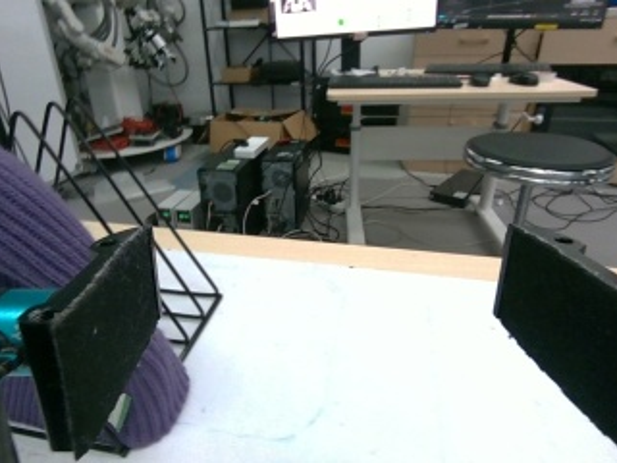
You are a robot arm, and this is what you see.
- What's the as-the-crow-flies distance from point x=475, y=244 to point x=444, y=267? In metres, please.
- about 1.432 metres
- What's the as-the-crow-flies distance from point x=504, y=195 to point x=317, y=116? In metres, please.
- about 1.309 metres
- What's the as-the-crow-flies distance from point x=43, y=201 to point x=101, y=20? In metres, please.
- about 2.876 metres
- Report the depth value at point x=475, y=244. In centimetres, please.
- about 177.6 centimetres
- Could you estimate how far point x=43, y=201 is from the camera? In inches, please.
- about 7.7 inches
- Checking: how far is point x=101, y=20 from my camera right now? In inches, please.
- about 98.2 inches
